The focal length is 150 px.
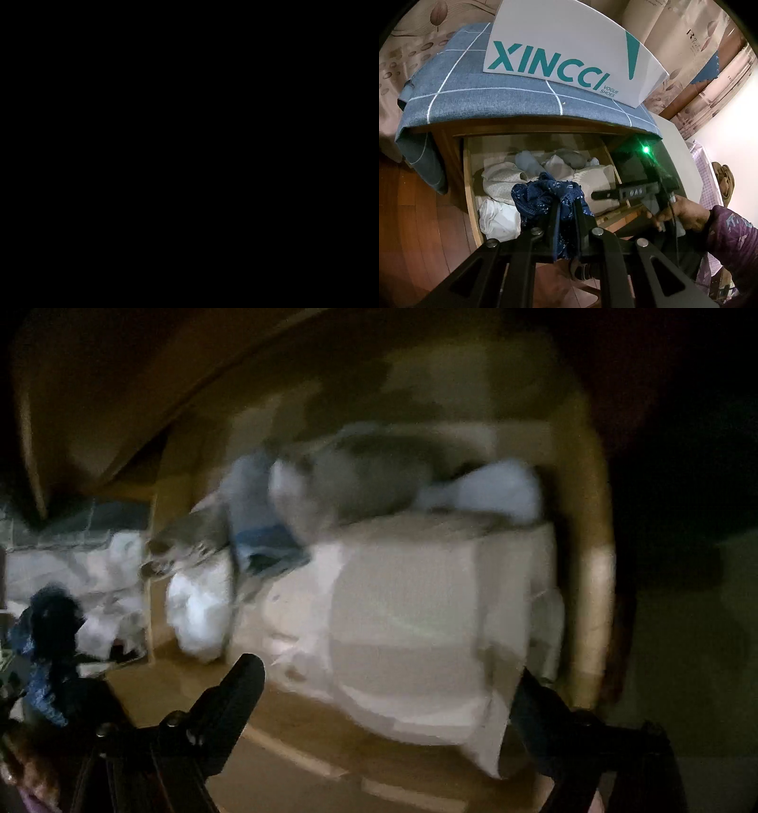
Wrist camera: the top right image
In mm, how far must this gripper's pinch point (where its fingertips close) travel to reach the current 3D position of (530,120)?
89

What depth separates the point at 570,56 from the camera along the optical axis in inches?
5.54

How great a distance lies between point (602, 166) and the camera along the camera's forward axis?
36.0 centimetres

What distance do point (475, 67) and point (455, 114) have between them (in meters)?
0.087

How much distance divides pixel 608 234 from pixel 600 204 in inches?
10.85

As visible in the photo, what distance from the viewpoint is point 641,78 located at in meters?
0.188

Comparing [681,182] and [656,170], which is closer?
[656,170]

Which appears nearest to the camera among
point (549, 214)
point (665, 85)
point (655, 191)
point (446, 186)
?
point (549, 214)

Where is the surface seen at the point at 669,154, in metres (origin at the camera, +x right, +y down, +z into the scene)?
(0.308, -0.028, 0.353)

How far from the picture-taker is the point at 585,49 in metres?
0.134

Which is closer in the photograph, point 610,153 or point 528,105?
point 528,105

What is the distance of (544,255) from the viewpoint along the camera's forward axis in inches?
2.47

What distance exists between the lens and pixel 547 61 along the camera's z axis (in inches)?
5.57

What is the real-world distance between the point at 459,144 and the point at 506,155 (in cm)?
13.2

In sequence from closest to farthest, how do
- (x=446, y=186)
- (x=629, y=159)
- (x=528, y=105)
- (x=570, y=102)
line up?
(x=528, y=105) → (x=570, y=102) → (x=446, y=186) → (x=629, y=159)

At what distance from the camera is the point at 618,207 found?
36.3 centimetres

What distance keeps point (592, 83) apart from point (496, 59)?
137 millimetres

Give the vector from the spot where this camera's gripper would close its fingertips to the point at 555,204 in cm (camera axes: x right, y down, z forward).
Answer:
(-0.8, -0.3, -2.2)

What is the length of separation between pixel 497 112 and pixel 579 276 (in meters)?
0.634

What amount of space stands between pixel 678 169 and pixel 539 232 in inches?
17.94

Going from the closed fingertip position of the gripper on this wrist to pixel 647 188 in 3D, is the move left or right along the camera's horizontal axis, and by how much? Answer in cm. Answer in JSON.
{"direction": "right", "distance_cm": 13.7}

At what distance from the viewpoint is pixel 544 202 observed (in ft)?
0.384

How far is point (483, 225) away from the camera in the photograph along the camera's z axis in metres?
0.210

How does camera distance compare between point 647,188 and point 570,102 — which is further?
point 647,188

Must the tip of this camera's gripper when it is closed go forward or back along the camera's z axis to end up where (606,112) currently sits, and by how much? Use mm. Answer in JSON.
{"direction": "forward", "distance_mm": 51}

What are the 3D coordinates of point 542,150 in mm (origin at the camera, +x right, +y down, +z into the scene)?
(-63, -33, 387)

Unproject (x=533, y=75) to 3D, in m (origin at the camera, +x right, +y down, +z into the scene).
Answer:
(-0.041, -0.110, 0.155)
